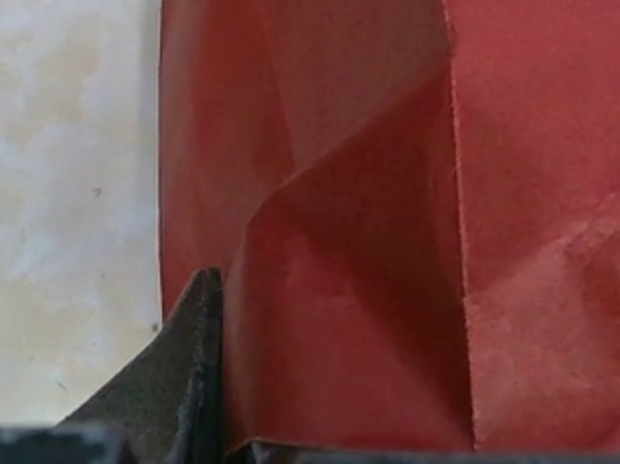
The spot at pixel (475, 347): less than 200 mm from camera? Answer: yes
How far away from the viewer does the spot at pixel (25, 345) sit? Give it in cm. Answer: 19.5 cm
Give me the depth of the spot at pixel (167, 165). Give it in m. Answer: 0.196 m
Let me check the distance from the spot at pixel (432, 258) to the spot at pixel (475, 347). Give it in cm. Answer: 1.0 cm
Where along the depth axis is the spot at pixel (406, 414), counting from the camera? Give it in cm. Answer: 8.0 cm
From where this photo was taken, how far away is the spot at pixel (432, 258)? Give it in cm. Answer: 8.2 cm
